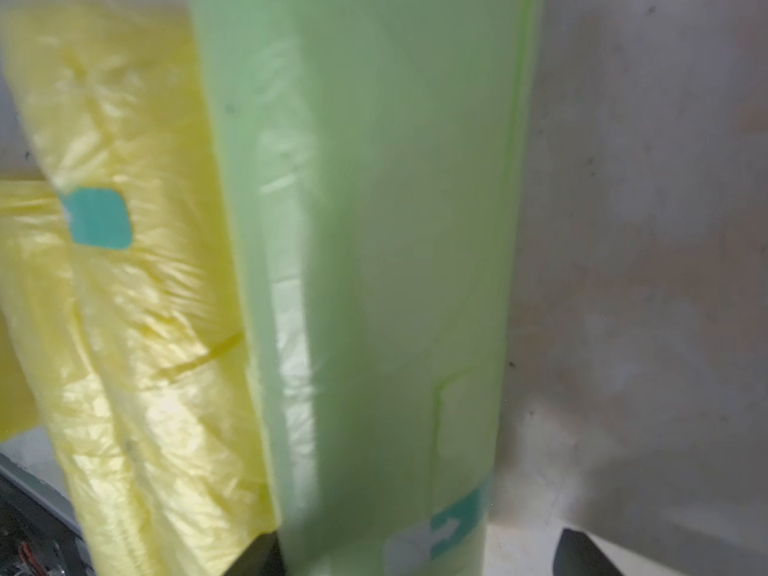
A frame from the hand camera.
Operator: In this picture, how far from the camera is the yellow roll at 100,61, in cm? Just the number.
Robot: 6.1
Operator: Is the arm lined up on the yellow roll at 100,61, give or take 5 centimeters? Write 1 for yes and 0 for no.
Robot: 0
